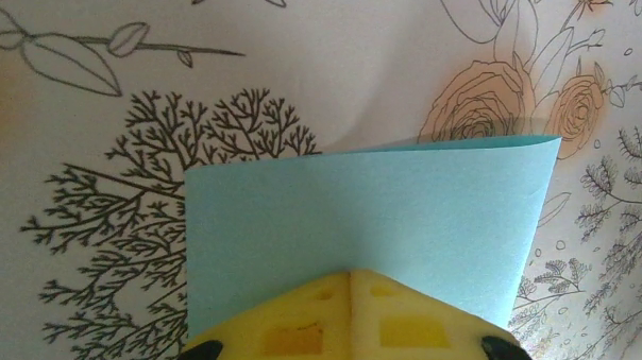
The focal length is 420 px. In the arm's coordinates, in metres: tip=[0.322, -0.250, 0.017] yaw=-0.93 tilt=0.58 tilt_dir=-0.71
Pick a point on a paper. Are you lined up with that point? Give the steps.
Paper: pixel (372, 205)
Going straight down, the gripper lands at: (348, 289)
Gap right in the picture ≈ 0.005 m
Gap up in the picture ≈ 0.021 m
Picture right, in the arm's axes = (cos(yaw), sin(yaw)) = (cos(-0.93), sin(-0.93)) = (0.598, -0.802)
Picture up, in the arm's axes = (-sin(yaw), cos(yaw)) = (0.802, 0.598)
Move = gap right × picture right + gap up × picture up = 0.005 × (0.598, -0.802) + 0.021 × (0.802, 0.598) = (0.020, 0.009) m
Goal = tip + move = (0.322, -0.250) + (0.020, 0.009) = (0.342, -0.241) m
Distance to move = √(0.020² + 0.009²) = 0.022 m
Lined up (within 0.02 m)? 0.022 ≥ 0.02, so no
